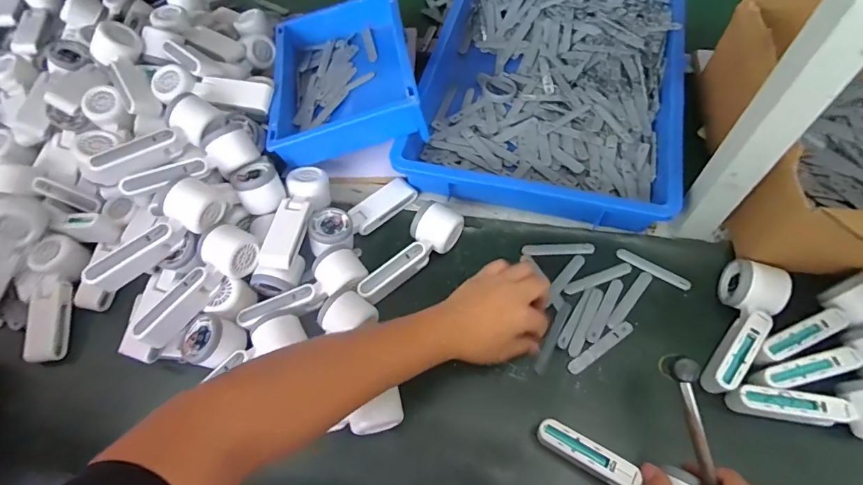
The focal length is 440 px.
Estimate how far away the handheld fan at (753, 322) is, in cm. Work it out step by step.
Opposite edges: (757, 262), (721, 393)
Real size ≈ 15.7 cm
Apparent size = sqrt((757 - 721)^2 + (393 - 262)^2) = 136 px
Depth = focal length * real size / apparent size = 440 * 15.7 / 136 = 50.8 cm
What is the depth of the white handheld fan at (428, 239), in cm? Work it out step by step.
Opposite edges: (450, 208), (371, 303)
Real size ≈ 16.4 cm
Apparent size = sqrt((450 - 371)^2 + (303 - 208)^2) = 124 px
Depth = focal length * real size / apparent size = 440 * 16.4 / 124 = 58.2 cm
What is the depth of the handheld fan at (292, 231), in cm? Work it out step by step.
Opposite edges: (315, 166), (268, 296)
Real size ≈ 19.1 cm
Apparent size = sqrt((315 - 268)^2 + (296 - 166)^2) = 138 px
Depth = focal length * real size / apparent size = 440 * 19.1 / 138 = 60.9 cm
